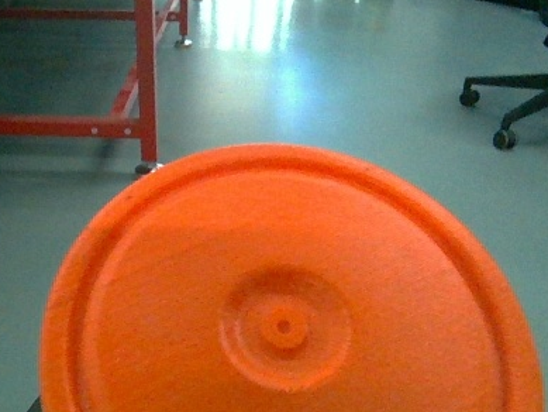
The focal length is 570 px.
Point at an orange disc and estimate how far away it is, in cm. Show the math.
Location: (289, 363)
Opposite edges: (41, 349), (534, 349)
Size in pixels = 534 - 41 = 493 px
Actual size: about 5.4 cm
Depth = focal length * actual size / size in pixels = 570 * 5.4 / 493 = 6.2 cm
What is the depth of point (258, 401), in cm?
6.2
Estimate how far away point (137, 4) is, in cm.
123.0
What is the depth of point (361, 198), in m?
0.064
